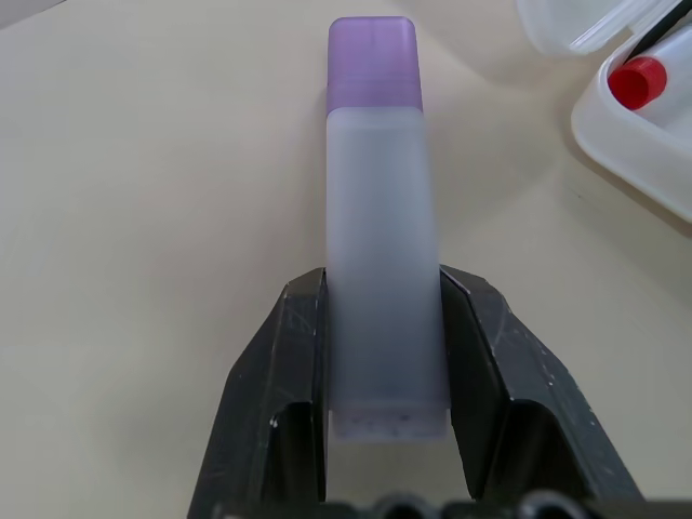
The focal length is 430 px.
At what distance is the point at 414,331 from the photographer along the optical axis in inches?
3.12

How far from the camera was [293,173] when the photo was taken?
0.12 meters

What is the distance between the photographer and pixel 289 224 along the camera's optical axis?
11.1 centimetres

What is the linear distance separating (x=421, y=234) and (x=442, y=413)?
0.03 m

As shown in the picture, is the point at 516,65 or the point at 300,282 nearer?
the point at 300,282

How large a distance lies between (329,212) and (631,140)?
8.6cm

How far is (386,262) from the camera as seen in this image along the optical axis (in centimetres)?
8.5

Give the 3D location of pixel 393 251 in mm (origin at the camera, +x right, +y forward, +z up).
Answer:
(10, 86, 2)

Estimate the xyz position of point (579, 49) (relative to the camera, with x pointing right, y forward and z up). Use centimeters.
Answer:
(6.7, 12.1, 6.1)

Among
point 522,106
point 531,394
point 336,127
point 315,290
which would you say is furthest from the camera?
point 522,106

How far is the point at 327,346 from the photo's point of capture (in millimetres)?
73

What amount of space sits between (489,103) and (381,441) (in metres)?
0.10

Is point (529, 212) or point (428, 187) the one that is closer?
point (428, 187)

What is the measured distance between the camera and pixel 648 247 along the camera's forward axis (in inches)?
4.27

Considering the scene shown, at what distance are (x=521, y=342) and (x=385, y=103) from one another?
6.3 centimetres

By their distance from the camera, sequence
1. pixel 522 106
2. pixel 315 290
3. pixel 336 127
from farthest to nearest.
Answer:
pixel 522 106 > pixel 336 127 > pixel 315 290

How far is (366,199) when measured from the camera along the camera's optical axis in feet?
0.30

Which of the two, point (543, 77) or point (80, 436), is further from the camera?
point (543, 77)

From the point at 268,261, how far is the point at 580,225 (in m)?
0.08

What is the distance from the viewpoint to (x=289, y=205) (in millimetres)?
114

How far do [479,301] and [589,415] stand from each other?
0.077ft

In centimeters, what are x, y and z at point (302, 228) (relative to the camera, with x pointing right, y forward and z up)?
(-1.1, 11.1, 0.8)

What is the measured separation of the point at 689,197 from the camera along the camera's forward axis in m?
0.11
